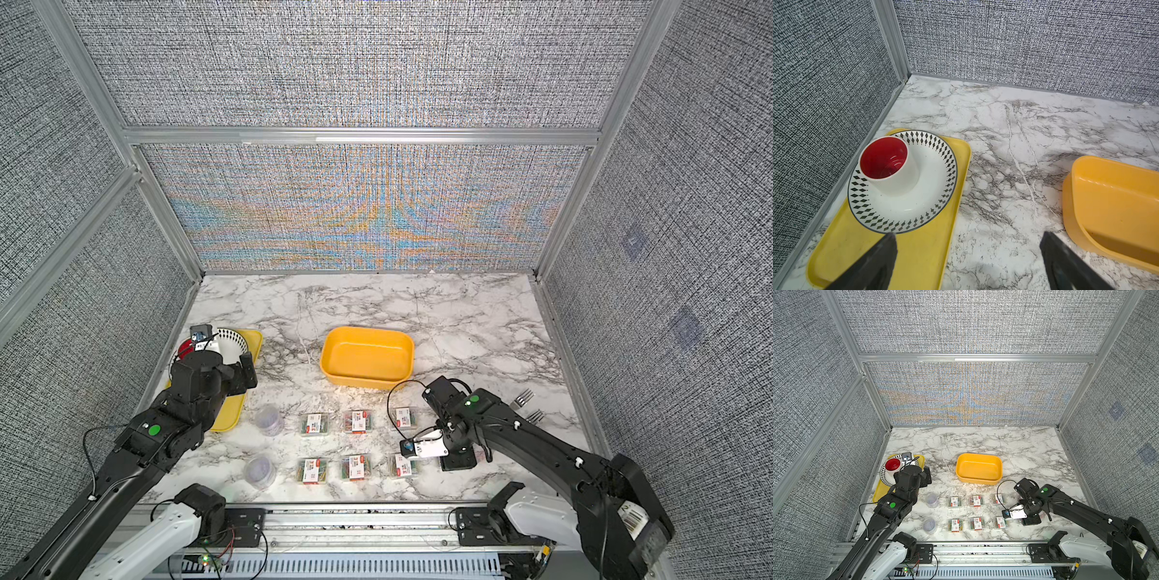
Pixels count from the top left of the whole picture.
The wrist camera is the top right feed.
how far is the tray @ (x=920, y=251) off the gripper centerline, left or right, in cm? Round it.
8 to the left
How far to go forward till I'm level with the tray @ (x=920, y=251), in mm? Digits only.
107
